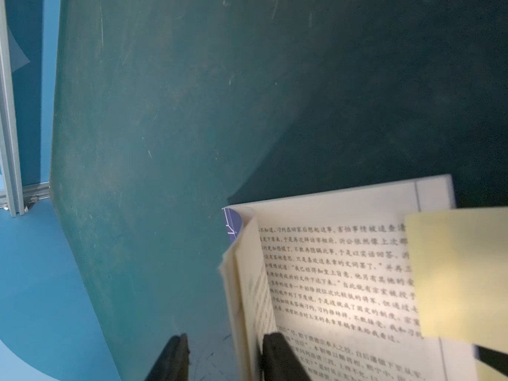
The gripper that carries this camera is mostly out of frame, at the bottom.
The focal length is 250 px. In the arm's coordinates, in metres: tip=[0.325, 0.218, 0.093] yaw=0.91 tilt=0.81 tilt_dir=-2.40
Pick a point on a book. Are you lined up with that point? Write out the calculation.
Book: pixel (317, 269)
Spot straight below the gripper: (319, 272)
Error right in the picture ≈ -0.001 m
Error up in the picture ≈ 0.000 m
Picture right, in the arm's axes = (cos(yaw), sin(yaw)) = (cos(0.91), sin(0.91)) = (0.614, 0.790)
Picture up, in the arm's axes = (-sin(yaw), cos(yaw)) = (-0.790, 0.614)
Move = error right · picture right + error up · picture up = -0.001 · (0.614, 0.790) + 0.000 · (-0.790, 0.614) = (-0.001, -0.001) m
Goal = tip + move = (0.325, 0.218) + (-0.001, -0.001) = (0.324, 0.217) m
Length of the move = √((-0.001)² + (-0.001)²) = 0.001 m
Lined up (within 0.02 m)? 0.001 < 0.02, so yes
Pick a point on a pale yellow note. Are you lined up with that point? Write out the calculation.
Pale yellow note: pixel (492, 260)
Spot straight below the gripper: (319, 272)
Error right in the picture ≈ 0.064 m
Error up in the picture ≈ 0.033 m
Picture right, in the arm's axes = (cos(yaw), sin(yaw)) = (cos(0.91), sin(0.91)) = (0.614, 0.790)
Picture up, in the arm's axes = (-sin(yaw), cos(yaw)) = (-0.790, 0.614)
Move = error right · picture right + error up · picture up = 0.064 · (0.614, 0.790) + 0.033 · (-0.790, 0.614) = (0.013, 0.071) m
Goal = tip + move = (0.325, 0.218) + (0.013, 0.071) = (0.338, 0.289) m
Length of the move = √(0.013² + 0.071²) = 0.072 m
Lined up (within 0.02 m)? 0.072 ≥ 0.02, so no
